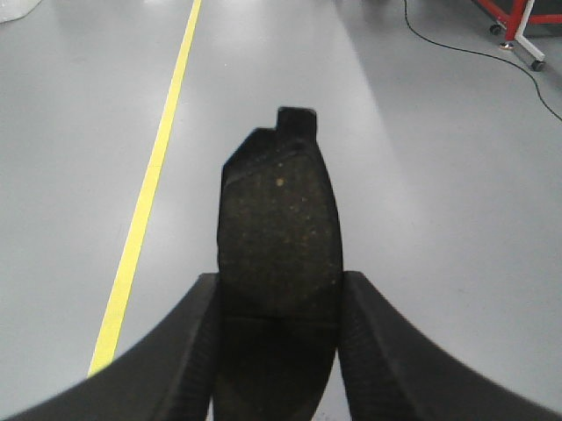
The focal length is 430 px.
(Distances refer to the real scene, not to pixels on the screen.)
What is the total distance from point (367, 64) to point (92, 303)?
6.316 ft

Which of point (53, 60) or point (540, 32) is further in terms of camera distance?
point (540, 32)

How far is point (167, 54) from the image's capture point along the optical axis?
258.5cm

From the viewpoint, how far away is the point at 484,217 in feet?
5.09

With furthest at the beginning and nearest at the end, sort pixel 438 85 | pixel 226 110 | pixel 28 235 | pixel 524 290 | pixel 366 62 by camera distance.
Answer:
pixel 366 62
pixel 438 85
pixel 226 110
pixel 28 235
pixel 524 290

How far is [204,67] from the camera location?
2467mm

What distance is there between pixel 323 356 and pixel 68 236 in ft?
5.08

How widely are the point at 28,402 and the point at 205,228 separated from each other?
2.252 ft

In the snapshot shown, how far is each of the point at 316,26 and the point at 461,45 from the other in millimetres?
922

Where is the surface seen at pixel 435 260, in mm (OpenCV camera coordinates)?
(495, 208, 1405)

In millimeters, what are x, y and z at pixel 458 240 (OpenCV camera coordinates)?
(597, 149, 1469)

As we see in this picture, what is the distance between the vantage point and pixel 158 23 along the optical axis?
9.686ft

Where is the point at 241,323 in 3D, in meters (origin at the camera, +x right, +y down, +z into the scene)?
(-0.011, 0.036, 0.122)

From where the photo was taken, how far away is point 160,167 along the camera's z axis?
1771 mm

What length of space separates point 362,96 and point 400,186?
2.325 ft

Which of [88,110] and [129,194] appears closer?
[129,194]

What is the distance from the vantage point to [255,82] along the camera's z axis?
2321 mm

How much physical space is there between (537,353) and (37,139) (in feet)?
6.64

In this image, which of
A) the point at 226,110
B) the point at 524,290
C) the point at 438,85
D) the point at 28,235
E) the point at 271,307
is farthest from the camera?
the point at 438,85

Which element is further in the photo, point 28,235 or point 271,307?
point 28,235

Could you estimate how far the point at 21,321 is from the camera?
123.5cm

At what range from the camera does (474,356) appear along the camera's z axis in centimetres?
115.9

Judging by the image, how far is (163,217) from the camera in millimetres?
1551
